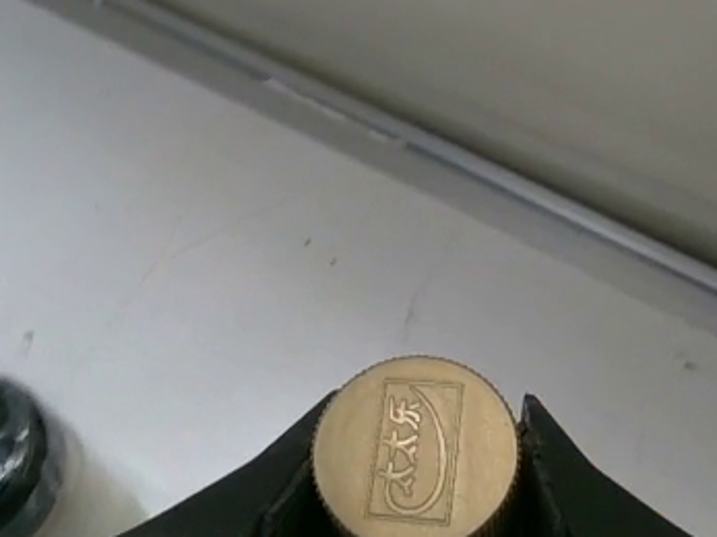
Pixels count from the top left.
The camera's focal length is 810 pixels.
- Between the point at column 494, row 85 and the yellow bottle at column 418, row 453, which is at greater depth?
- That would be the point at column 494, row 85.
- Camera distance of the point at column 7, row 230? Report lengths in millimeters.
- The camera is 423 mm from the point at column 7, row 230.
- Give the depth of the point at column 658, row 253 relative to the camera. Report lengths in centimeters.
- Its depth is about 41.6 cm.
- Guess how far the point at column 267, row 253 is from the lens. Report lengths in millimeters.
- The point at column 267, row 253 sits about 409 mm away.
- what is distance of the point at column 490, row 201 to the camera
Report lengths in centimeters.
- Maybe 43.3 cm.
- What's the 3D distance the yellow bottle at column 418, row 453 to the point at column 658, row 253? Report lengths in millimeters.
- Around 347 mm, point to point.
